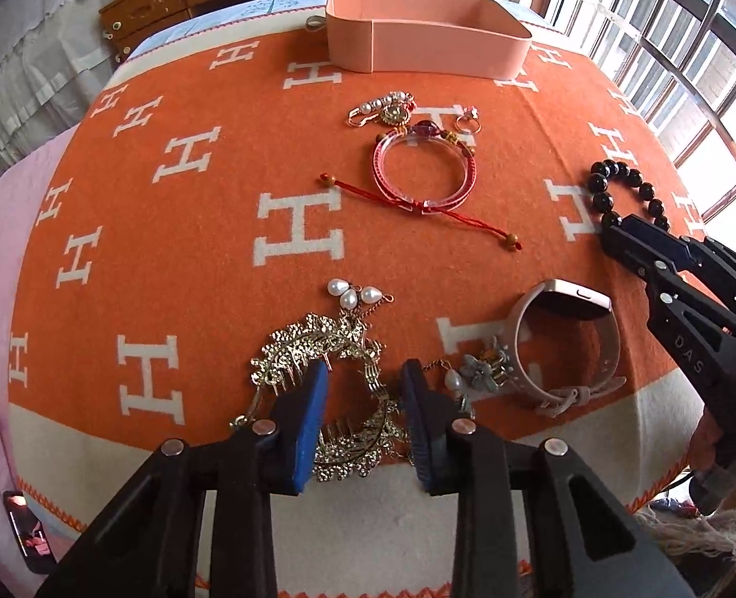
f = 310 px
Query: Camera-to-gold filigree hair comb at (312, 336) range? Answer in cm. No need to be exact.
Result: approx. 14 cm
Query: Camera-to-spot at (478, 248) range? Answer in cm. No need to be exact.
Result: approx. 16 cm
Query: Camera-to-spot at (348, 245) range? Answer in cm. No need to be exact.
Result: approx. 15 cm
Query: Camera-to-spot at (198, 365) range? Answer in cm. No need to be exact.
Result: approx. 14 cm
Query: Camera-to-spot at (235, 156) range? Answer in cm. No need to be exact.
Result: approx. 17 cm
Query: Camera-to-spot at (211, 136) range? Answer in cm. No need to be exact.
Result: approx. 18 cm
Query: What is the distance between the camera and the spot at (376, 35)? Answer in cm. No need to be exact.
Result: approx. 17 cm
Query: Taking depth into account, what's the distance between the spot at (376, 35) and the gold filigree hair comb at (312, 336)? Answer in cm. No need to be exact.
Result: approx. 21 cm
